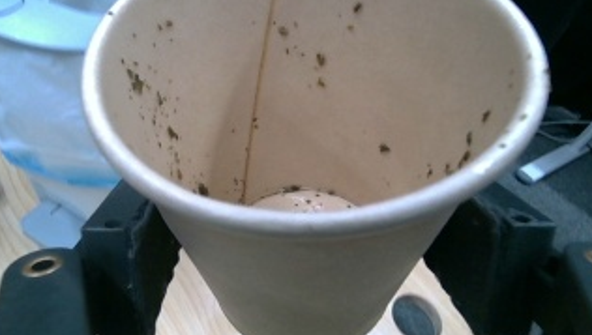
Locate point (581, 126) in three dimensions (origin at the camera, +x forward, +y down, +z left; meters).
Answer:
(1.890, -0.185, -1.257)

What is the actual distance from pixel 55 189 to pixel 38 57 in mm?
144

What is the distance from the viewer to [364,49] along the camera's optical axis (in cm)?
9.4

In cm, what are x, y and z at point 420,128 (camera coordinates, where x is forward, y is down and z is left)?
(9.2, -0.9, -2.7)

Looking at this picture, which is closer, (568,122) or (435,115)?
(435,115)

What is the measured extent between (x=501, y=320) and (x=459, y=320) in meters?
0.38

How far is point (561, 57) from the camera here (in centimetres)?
179.6

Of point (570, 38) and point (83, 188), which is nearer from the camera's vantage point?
point (83, 188)

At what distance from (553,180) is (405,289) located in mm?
1523

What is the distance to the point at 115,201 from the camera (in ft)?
0.25

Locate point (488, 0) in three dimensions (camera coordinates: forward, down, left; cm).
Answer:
(6.9, -2.8, -3.2)

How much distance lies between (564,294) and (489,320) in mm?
16

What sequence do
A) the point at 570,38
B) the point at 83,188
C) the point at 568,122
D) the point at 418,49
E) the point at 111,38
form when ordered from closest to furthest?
the point at 111,38 → the point at 418,49 → the point at 83,188 → the point at 570,38 → the point at 568,122

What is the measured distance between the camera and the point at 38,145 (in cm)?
25.9

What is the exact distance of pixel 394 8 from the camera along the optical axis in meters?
0.09

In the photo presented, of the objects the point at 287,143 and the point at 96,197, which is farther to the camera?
the point at 96,197

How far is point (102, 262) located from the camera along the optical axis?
0.221ft

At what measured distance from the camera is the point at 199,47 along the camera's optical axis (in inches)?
3.46

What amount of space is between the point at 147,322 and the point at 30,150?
0.25 metres

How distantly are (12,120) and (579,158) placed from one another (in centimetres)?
206.2

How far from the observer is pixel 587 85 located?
6.132 feet

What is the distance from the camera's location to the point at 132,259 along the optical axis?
67mm

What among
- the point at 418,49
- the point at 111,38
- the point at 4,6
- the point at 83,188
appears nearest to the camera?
the point at 111,38
